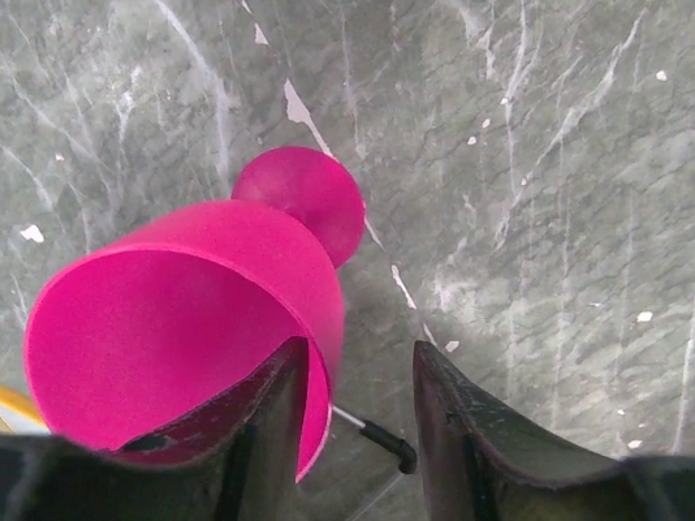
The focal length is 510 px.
Along the viewing direction, how far away is the surface at x=244, y=113?
269mm

Depth to the surface at x=555, y=93, please.
249mm

Say the depth of the surface at x=557, y=324.
294mm

How far back from the lens is the surface at x=155, y=209?
294mm

The surface at x=633, y=280 and the surface at x=549, y=4: which one is nearer to the camera?
The surface at x=549, y=4

